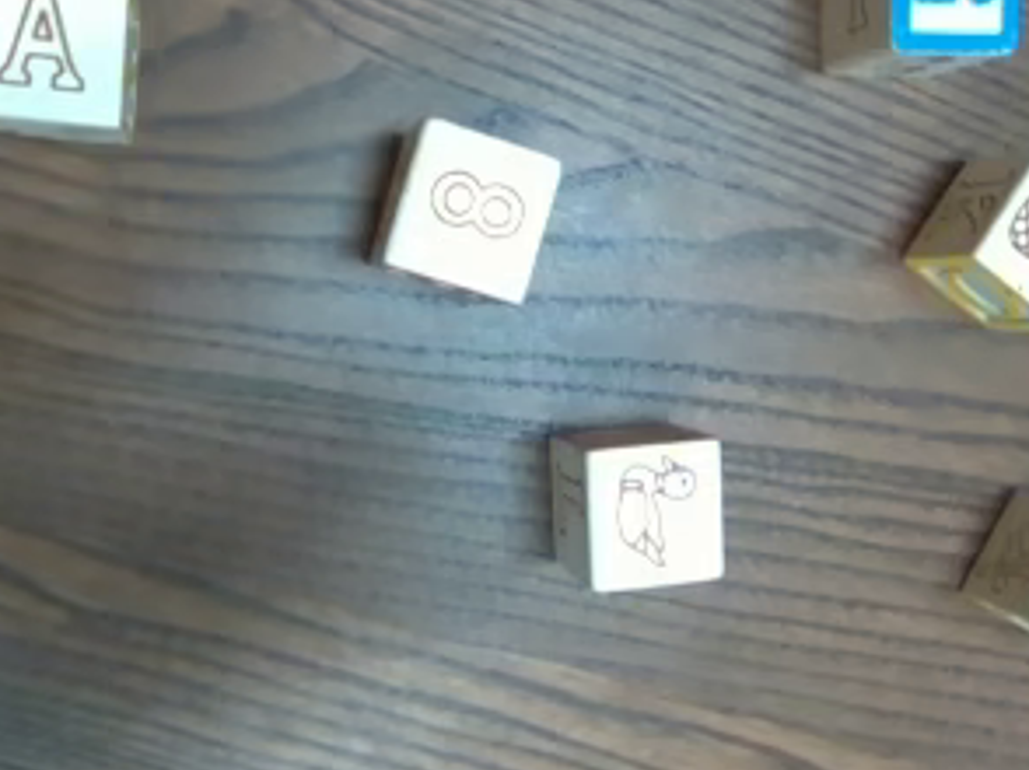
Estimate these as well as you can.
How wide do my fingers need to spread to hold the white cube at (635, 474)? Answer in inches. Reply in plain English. For the white cube at (635, 474), the width is 1.4 inches.
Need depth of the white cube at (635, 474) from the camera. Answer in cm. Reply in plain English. The distance from the camera to the white cube at (635, 474) is 23.8 centimeters.
